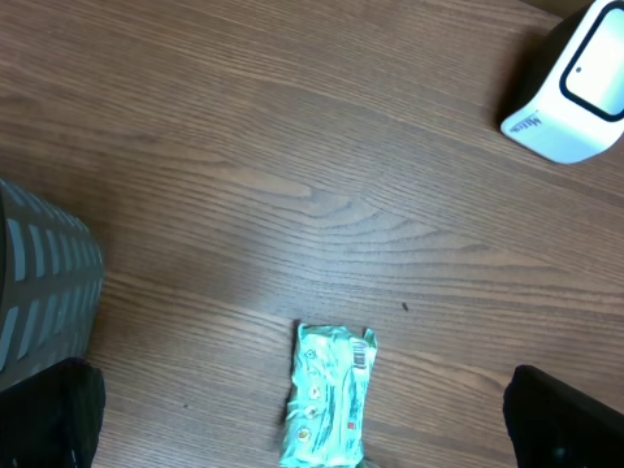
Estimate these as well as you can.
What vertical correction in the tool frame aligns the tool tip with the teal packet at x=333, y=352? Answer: 184 mm down
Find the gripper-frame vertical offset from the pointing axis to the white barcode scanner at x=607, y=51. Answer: 56 mm up
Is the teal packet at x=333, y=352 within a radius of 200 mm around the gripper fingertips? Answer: no
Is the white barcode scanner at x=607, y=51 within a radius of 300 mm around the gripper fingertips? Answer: no
